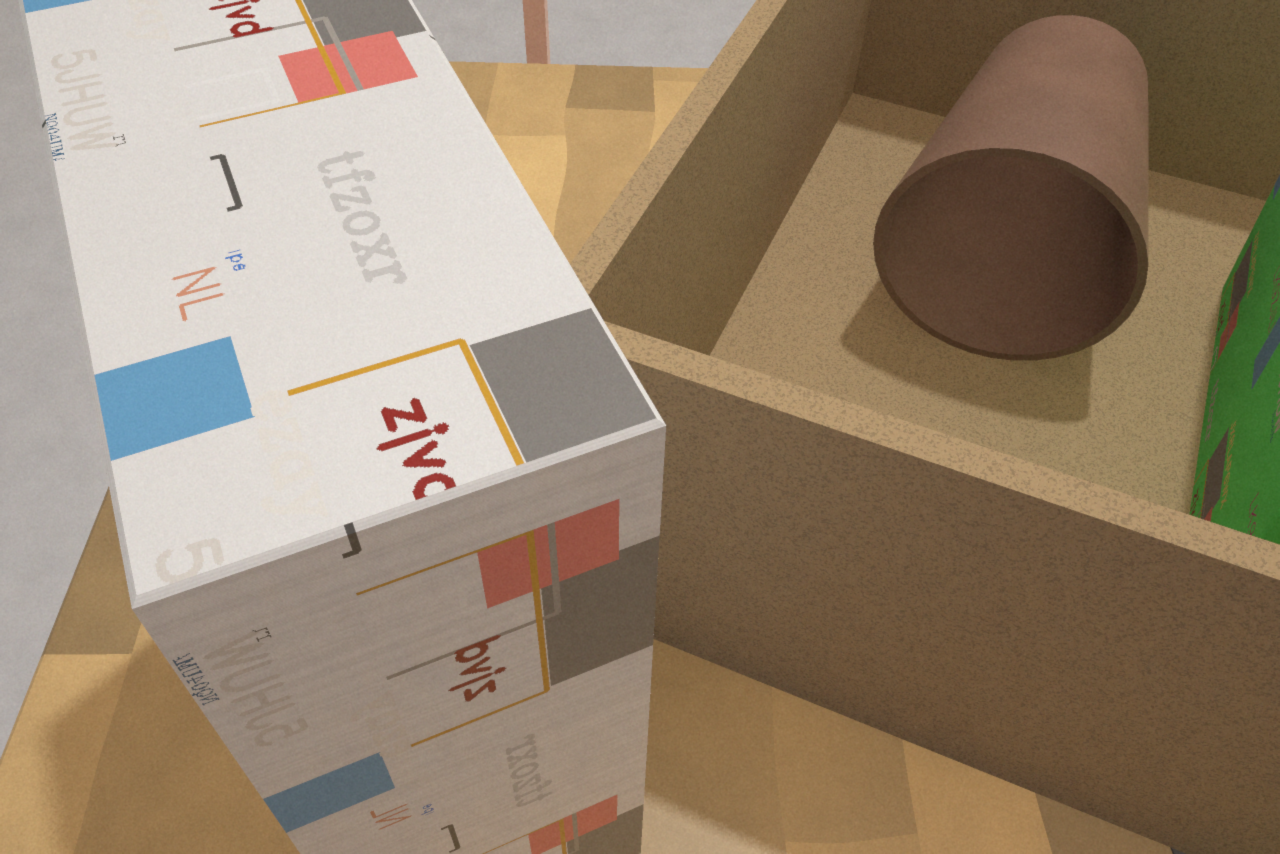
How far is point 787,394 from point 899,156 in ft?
0.91

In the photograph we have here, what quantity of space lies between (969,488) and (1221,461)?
159 mm

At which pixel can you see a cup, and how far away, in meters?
[1026, 221], 0.430 meters

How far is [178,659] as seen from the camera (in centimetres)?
11.5

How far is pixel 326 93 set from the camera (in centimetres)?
15.7

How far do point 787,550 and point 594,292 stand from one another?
7.8 centimetres

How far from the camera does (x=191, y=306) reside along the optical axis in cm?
13.0

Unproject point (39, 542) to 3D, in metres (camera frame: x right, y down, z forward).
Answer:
(-0.727, 0.140, 1.326)

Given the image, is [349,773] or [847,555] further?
[847,555]

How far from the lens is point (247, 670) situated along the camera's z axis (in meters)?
0.12

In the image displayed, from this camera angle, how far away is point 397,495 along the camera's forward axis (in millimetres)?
114

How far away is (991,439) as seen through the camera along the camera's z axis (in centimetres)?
37.6

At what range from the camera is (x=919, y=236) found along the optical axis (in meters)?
0.41

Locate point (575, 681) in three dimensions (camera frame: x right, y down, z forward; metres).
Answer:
(-0.009, 0.037, 0.159)

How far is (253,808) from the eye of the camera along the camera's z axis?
0.30 m

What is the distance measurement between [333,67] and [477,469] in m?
0.08

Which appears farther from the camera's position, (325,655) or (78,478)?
(78,478)
